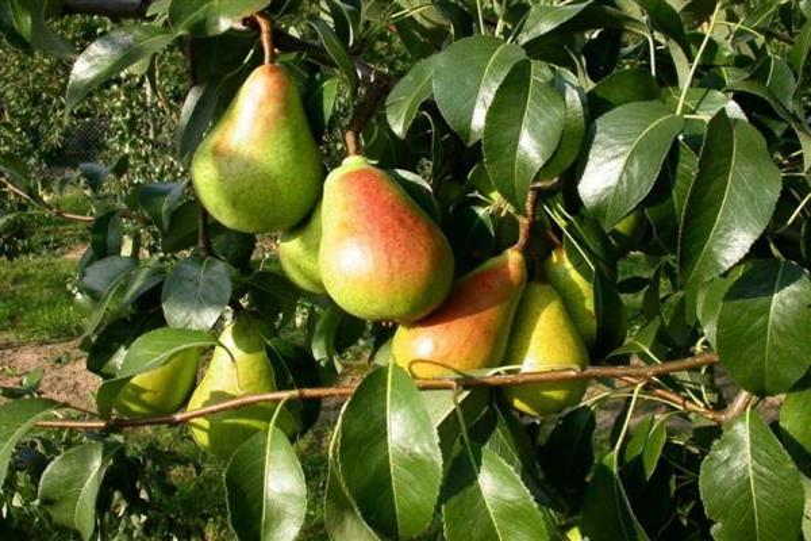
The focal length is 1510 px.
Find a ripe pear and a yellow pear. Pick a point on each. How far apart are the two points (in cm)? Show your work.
Ripe pear: at (260, 157), depth ≈ 88.7 cm
Yellow pear: at (234, 383), depth ≈ 95.6 cm
Offset in the image plane ≈ 14.0 cm
Depth offset = 95.6 − 88.7 = 6.9 cm
Distance = √(offset in the image plane² + depth offset²) = √(14.0² + 6.9²) = 15.6 cm
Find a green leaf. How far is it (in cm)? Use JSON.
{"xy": [726, 200], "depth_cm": 75.7}
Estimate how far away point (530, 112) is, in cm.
79.1
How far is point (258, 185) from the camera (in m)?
0.881
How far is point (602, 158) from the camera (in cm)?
78.9
